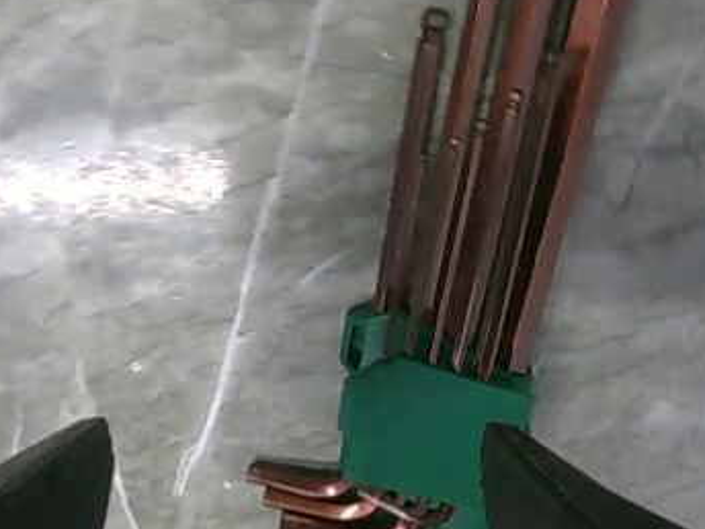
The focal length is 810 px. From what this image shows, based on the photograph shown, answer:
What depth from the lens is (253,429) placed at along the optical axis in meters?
0.22

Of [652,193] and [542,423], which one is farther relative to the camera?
[542,423]

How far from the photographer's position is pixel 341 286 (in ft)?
0.65

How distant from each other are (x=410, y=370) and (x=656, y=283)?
0.06 metres

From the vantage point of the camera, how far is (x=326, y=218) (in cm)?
19.1

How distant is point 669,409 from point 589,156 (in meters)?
0.07

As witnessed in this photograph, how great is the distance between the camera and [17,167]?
191 mm

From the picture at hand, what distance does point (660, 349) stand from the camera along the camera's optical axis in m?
0.20

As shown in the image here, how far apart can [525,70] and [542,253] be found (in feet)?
0.13

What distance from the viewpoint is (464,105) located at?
174mm

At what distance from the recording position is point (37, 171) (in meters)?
0.19

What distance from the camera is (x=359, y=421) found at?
0.18 m

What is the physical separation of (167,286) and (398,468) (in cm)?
7.3

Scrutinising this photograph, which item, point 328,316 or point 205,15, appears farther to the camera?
point 328,316

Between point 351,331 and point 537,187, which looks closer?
point 537,187

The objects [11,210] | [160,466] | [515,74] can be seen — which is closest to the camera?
[515,74]

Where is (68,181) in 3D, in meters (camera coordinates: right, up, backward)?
(-0.068, 0.020, -0.192)

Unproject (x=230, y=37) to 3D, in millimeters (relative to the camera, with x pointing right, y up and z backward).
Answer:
(-26, 48, -177)

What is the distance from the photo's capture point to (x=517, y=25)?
16.6cm

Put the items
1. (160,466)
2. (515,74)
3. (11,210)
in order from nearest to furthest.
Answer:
(515,74), (11,210), (160,466)

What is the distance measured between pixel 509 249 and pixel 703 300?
0.05 meters

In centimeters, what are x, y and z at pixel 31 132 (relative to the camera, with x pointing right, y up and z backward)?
(-7.5, 3.1, -18.8)

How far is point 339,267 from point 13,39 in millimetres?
89
